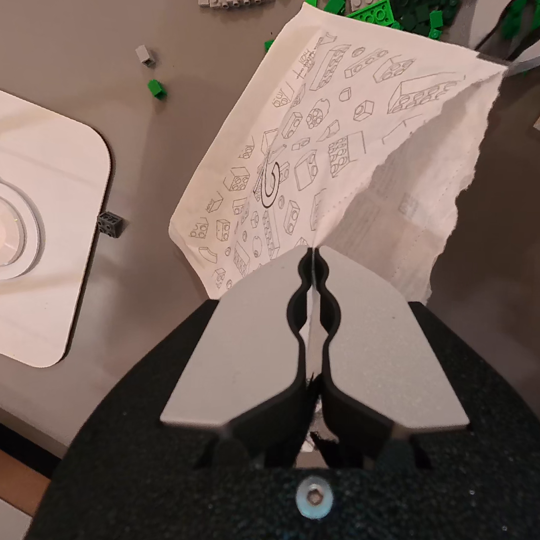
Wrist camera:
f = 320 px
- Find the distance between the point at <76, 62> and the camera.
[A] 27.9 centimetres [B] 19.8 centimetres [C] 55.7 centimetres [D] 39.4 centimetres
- [A] 27.9 centimetres
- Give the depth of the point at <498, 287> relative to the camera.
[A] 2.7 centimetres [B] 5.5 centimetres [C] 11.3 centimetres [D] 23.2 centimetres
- [D] 23.2 centimetres
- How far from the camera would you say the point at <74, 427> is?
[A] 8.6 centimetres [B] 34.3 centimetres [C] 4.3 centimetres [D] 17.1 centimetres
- [B] 34.3 centimetres
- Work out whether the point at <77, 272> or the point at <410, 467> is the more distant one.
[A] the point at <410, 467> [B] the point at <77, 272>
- [B] the point at <77, 272>
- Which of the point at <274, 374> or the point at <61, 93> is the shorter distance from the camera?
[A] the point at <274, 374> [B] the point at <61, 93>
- [A] the point at <274, 374>
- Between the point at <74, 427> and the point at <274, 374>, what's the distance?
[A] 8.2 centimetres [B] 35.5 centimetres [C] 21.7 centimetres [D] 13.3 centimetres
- [B] 35.5 centimetres
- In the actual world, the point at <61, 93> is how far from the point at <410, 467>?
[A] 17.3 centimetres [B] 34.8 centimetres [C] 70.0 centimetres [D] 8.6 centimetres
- [B] 34.8 centimetres
